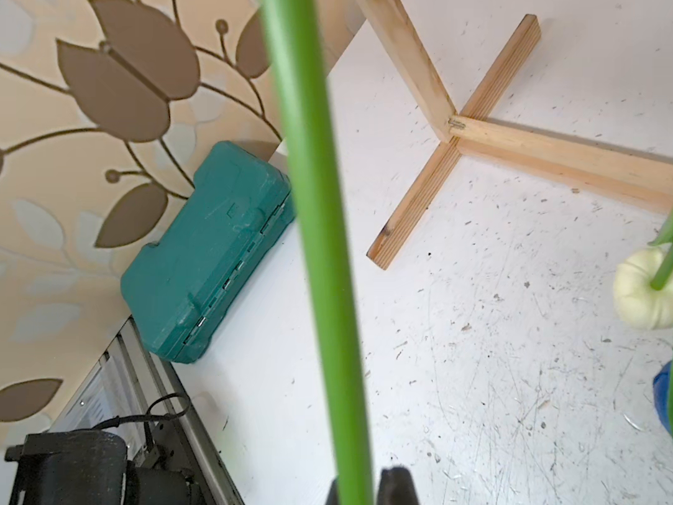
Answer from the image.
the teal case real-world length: 240 mm
